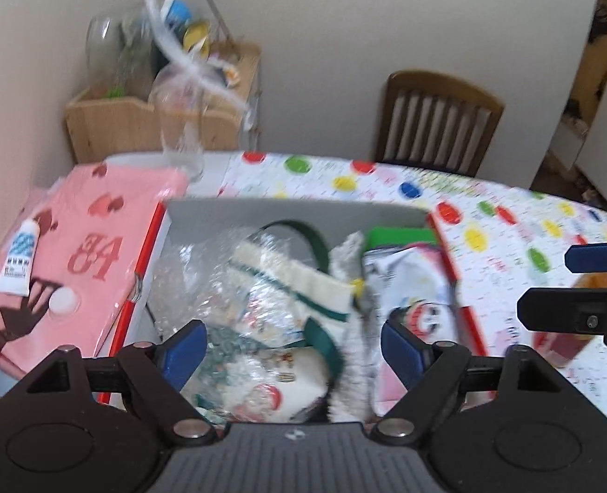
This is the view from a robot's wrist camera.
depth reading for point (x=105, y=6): 54.7 centimetres
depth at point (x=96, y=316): 31.2 centimetres
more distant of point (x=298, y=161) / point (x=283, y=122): point (x=283, y=122)
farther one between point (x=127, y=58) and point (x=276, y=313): point (x=127, y=58)
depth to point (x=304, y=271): 26.9 centimetres
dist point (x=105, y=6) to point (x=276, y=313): 78.2 centimetres
